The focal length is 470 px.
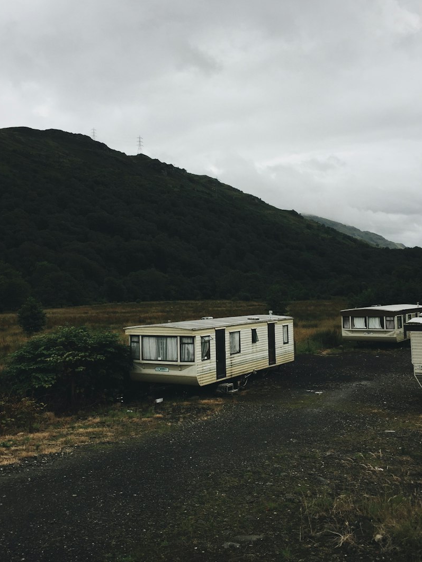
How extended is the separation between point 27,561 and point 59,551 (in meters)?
0.45

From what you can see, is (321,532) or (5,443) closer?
(321,532)

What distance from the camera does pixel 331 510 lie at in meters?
8.27

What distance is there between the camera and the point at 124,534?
7.75 meters

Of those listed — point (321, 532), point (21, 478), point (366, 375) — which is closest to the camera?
point (321, 532)

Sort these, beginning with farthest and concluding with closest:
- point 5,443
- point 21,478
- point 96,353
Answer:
1. point 96,353
2. point 5,443
3. point 21,478

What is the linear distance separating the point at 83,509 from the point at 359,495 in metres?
5.06

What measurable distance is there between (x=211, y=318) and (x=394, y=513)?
14.0 m

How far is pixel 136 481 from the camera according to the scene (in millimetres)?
9964

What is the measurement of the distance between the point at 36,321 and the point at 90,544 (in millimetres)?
28811

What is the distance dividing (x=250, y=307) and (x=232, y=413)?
49.2 meters

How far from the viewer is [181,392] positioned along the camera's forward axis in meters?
18.9

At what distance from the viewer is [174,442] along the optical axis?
1256 cm

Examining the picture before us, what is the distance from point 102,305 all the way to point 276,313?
35202mm

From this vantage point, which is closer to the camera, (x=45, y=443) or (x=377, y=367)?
(x=45, y=443)

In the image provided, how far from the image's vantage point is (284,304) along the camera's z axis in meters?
49.3

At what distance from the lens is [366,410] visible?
15908 mm

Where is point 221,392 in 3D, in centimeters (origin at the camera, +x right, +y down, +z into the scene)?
(41, 436, 1874)

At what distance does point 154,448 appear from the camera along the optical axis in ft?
39.9

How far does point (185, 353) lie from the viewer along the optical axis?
56.2 ft

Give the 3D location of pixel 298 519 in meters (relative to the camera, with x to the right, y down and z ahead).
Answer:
(1.45, 3.99, 8.17)

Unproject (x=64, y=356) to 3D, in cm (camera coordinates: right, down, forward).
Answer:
(-515, 266, 1663)

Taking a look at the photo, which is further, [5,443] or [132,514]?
[5,443]
